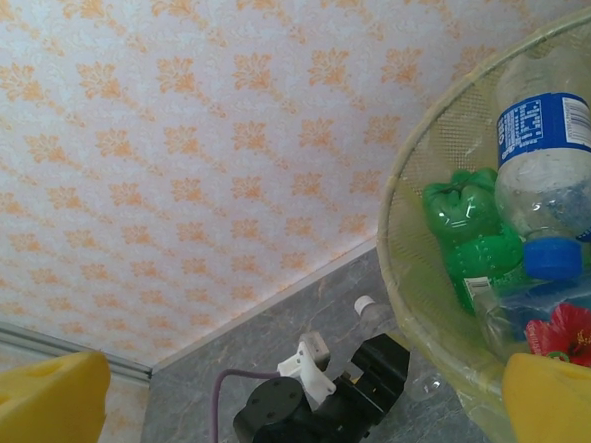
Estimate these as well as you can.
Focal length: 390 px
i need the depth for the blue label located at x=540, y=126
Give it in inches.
That's 9.5 in.
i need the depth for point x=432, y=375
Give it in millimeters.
Depth: 496 mm.
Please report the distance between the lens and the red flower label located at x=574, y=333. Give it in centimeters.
22.1 cm.
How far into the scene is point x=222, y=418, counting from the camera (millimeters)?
It's 724 mm away.
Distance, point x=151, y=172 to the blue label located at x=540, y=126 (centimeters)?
50.8 cm or so.
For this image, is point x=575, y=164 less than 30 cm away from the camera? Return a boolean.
True
